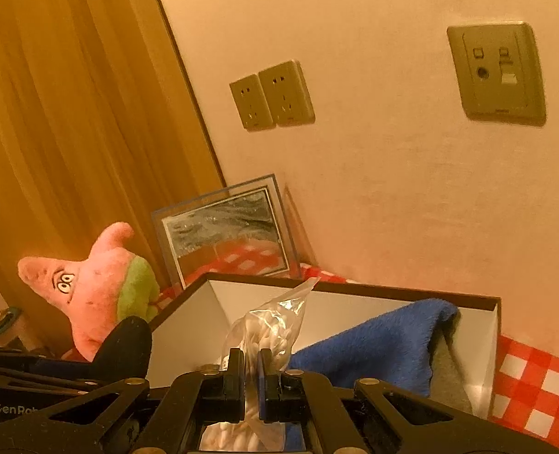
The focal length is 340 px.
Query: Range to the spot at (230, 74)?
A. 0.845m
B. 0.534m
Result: B
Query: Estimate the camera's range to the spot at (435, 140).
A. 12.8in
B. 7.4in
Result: A
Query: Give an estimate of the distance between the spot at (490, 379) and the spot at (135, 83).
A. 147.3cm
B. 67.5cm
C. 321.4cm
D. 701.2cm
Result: B
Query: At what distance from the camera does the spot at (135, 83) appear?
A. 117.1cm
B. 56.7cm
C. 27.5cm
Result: B
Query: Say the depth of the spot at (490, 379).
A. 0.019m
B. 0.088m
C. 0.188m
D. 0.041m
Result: C
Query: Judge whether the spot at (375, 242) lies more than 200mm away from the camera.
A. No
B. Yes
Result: B
